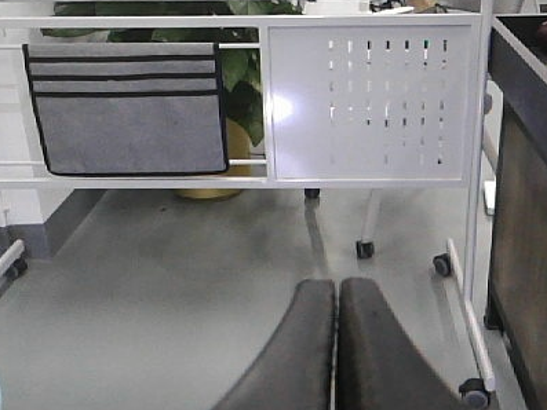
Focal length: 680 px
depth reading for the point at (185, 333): 1.70 m
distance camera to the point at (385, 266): 1.92 m
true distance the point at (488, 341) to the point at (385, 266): 0.41 m
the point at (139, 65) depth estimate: 1.41 m
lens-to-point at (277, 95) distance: 1.43 m
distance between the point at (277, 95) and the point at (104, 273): 0.85 m
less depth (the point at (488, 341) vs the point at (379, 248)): the point at (488, 341)
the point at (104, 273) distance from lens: 1.99 m
